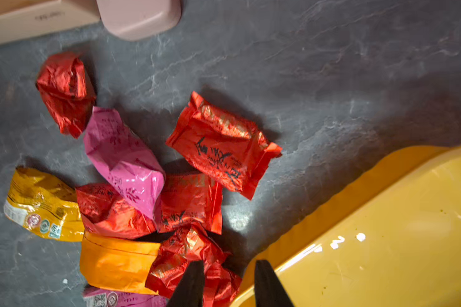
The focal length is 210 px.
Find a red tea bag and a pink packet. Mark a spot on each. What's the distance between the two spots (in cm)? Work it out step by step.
Red tea bag: pixel (220, 141), depth: about 19.0 cm
Pink packet: pixel (122, 158), depth: about 18.1 cm
Offset across the image: about 8.5 cm
Depth offset = 19.0 - 18.1 = 0.9 cm
Total distance = sqrt(offset across the image^2 + depth offset^2) = sqrt(8.5^2 + 0.9^2) = 8.5 cm
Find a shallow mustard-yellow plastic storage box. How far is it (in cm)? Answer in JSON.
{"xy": [403, 265], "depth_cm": 19.4}
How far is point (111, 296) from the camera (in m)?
0.244
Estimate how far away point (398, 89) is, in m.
0.176
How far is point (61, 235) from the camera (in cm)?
25.5
